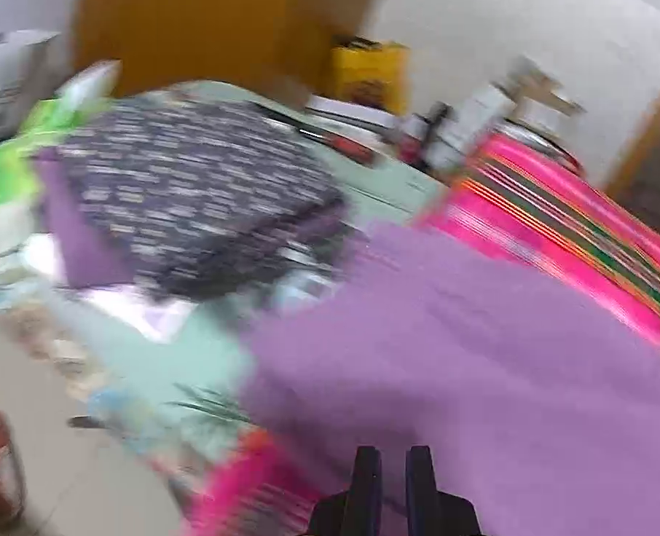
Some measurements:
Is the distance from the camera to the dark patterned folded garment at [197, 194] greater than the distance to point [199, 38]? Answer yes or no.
No
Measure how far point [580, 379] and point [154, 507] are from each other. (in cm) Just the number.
79.6
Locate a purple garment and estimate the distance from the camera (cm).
[547, 384], 19.2 cm
